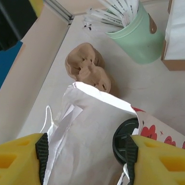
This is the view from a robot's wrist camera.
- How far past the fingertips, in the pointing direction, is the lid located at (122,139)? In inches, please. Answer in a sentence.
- The axial distance from the jaws to the lid located at (122,139) is 6.9 inches.
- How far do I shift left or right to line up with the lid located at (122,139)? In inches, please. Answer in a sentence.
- The lateral offset of the lid located at (122,139) from the gripper fingertips is 2.5 inches right.
